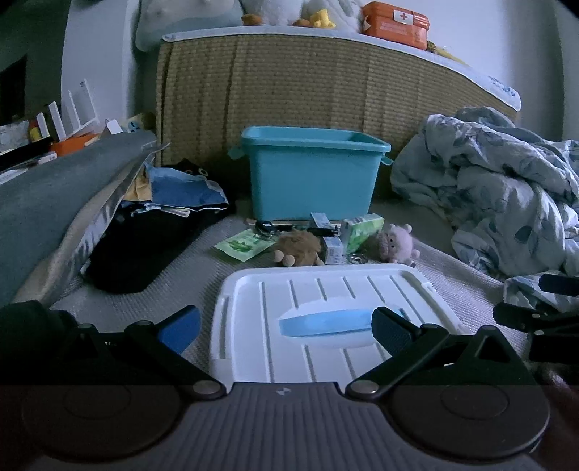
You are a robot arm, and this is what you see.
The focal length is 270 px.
How far does the surface at (167, 298) lie from the point of view of this shot, in cm? Approximately 29.0 cm.
The surface at (216, 117) or the surface at (474, 187), farther from camera? The surface at (216, 117).
How big is the depth gap between the surface at (210, 165) and the surface at (466, 153), in cm? Approximately 22.7 cm.
Depth-wise, which is further back, the surface at (321, 167) or the surface at (474, 320)? The surface at (321, 167).
how far the surface at (321, 167) from the surface at (216, 117)
Give it in cm. Approximately 32.5 cm.
Let me check the distance from the surface at (474, 187) to the surface at (167, 298). Give it in cm. Approximately 52.0 cm.
